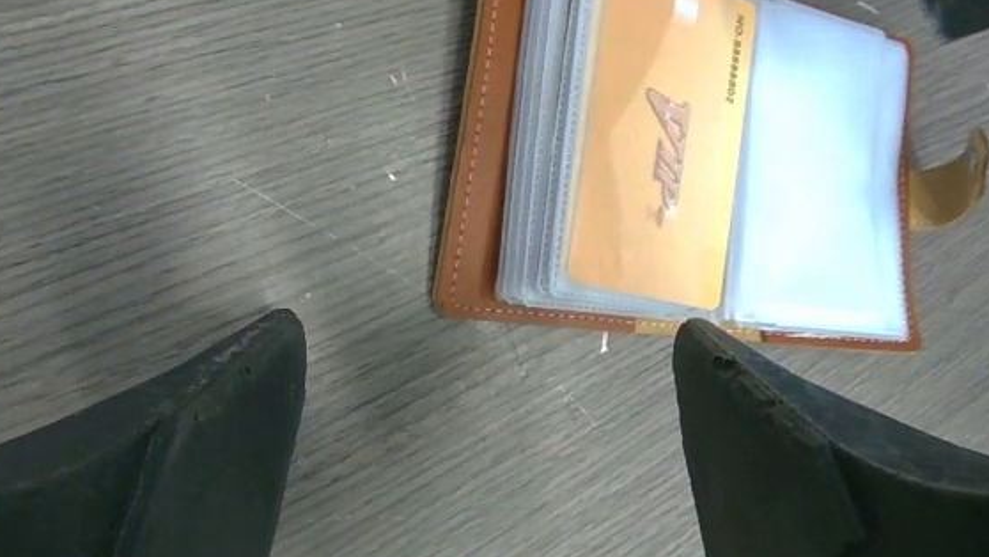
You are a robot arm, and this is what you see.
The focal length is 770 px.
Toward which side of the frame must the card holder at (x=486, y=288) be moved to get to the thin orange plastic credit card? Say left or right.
right
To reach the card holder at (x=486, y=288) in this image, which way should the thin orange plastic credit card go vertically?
down
